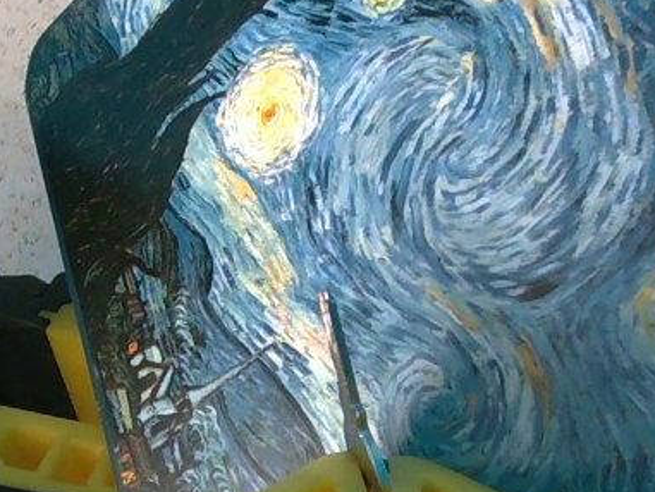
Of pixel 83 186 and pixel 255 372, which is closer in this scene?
pixel 255 372

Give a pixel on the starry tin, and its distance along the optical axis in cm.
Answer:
[557,169], 8.9 cm

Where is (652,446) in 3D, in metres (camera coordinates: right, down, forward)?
(0.040, 0.024, 0.079)

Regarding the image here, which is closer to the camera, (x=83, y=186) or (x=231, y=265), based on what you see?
(x=231, y=265)

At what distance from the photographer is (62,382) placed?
0.18 meters

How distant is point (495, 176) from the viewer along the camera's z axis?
95 mm

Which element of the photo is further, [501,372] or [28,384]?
[28,384]

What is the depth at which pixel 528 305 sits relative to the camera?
0.298ft

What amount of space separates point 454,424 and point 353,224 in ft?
0.11

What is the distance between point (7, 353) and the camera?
0.583 ft

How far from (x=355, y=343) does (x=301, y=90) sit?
44 millimetres

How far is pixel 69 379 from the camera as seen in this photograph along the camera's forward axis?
0.18m

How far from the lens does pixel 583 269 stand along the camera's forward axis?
87 millimetres

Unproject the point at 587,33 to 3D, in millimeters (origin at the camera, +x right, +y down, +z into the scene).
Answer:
(35, -29, 89)

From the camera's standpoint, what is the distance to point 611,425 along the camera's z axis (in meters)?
0.08

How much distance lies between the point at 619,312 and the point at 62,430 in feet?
0.39

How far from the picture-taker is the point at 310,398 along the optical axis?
0.11 m

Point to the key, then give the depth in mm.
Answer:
(348, 396), 103 mm

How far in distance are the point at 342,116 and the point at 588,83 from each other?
0.129 ft
